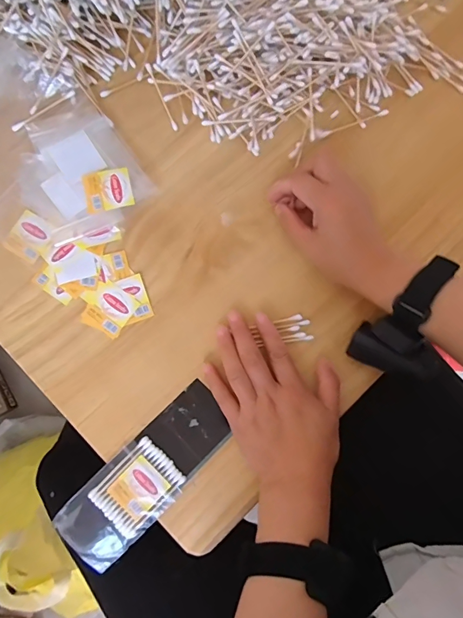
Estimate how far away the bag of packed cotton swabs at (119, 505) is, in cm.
35.7
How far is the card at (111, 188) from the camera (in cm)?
37.5
